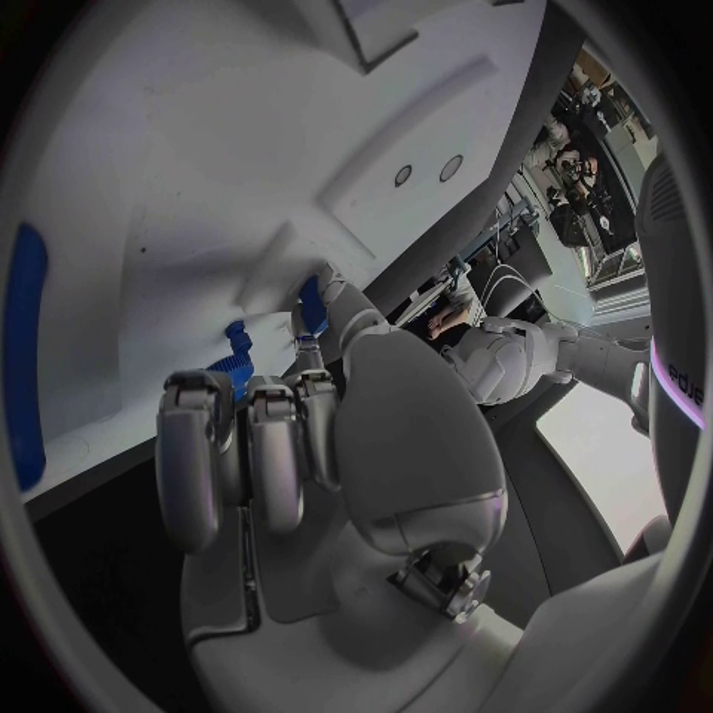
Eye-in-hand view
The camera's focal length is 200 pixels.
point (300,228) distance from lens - 8.9 centimetres
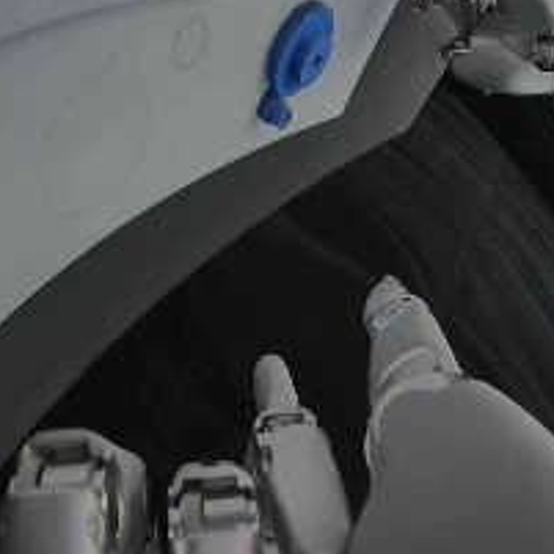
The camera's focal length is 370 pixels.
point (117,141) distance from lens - 18.7 centimetres
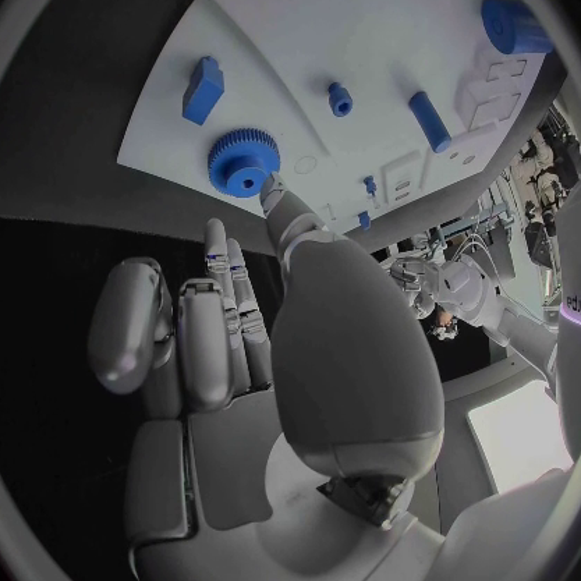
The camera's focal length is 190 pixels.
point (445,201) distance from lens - 35.6 centimetres
